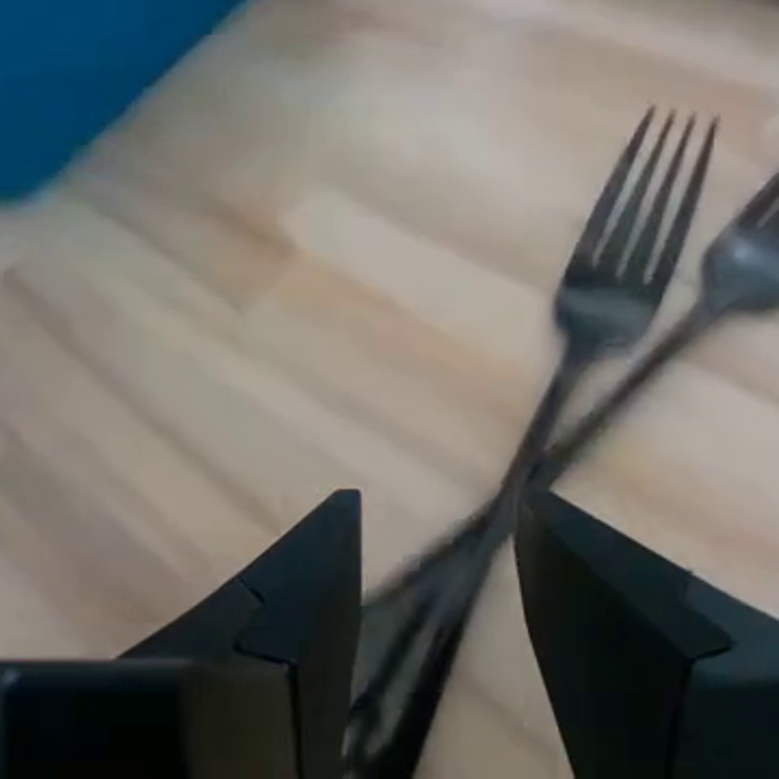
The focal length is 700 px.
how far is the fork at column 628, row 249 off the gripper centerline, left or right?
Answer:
From here, 5.6 centimeters right.
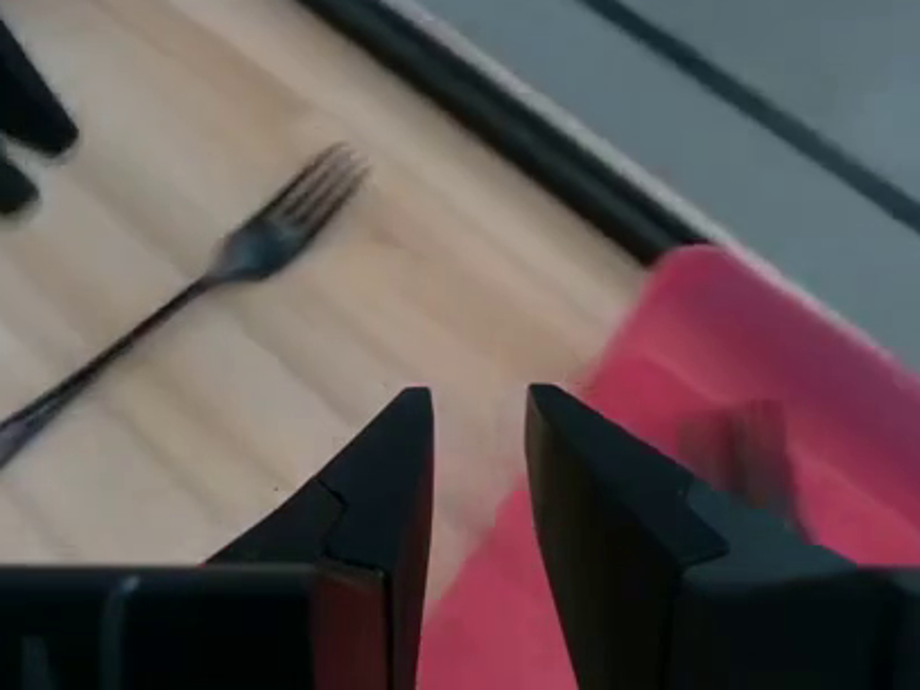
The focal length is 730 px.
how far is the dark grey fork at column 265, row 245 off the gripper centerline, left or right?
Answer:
From here, 7.1 centimeters left.
